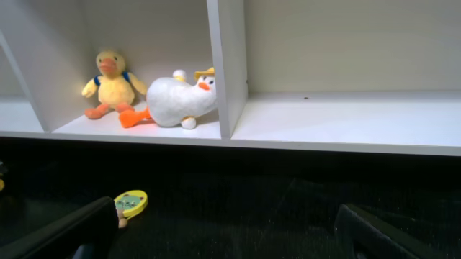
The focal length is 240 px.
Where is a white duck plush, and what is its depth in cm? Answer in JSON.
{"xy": [180, 101], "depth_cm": 33.1}
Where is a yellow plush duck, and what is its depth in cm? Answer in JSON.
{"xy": [116, 92], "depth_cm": 43.6}
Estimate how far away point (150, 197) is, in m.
0.359
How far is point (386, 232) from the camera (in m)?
0.073
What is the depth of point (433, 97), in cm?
38.4
